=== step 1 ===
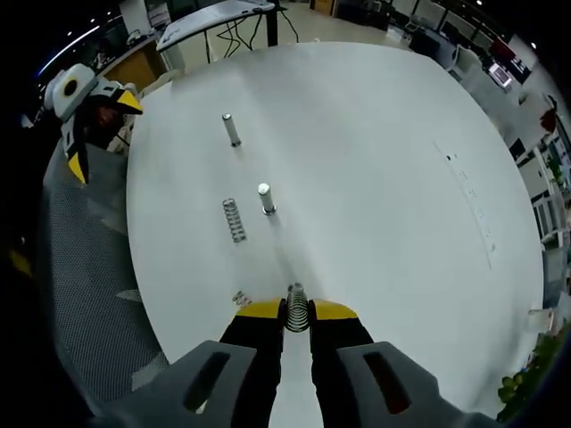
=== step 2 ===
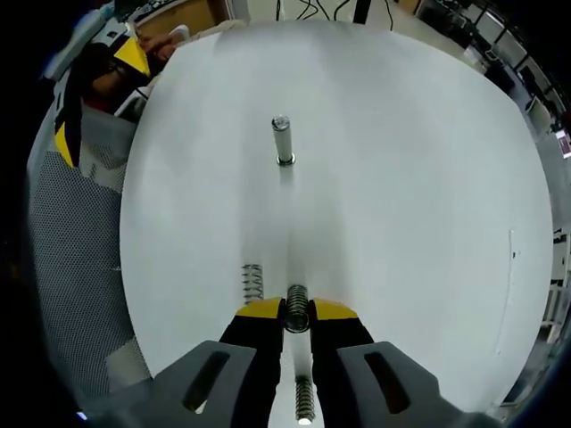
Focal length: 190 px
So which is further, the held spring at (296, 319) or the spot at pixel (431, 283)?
the spot at pixel (431, 283)
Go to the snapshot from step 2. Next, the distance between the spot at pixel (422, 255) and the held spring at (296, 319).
around 5.3 inches
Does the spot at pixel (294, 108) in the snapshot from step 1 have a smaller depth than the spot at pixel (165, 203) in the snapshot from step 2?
no
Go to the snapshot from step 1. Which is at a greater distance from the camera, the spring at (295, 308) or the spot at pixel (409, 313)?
the spot at pixel (409, 313)
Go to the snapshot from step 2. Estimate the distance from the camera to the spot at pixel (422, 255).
around 5.9 inches
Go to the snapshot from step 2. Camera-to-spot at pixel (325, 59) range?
around 7.5 inches
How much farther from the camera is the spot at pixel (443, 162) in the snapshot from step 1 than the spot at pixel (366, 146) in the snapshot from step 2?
3.9 inches
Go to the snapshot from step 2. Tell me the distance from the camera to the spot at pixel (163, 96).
around 7.6 inches
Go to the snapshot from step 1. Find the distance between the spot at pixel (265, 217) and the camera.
around 8.9 inches
